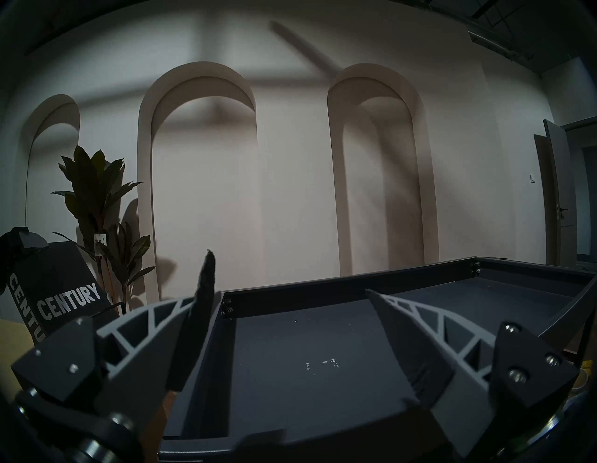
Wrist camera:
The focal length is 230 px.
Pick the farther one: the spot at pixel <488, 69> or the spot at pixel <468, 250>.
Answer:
The spot at pixel <488, 69>.
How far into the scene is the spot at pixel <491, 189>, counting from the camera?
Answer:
Maybe 1.7 m.
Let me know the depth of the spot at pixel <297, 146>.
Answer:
1.5 m from the camera.
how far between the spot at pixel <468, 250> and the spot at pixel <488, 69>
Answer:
~2.1 m
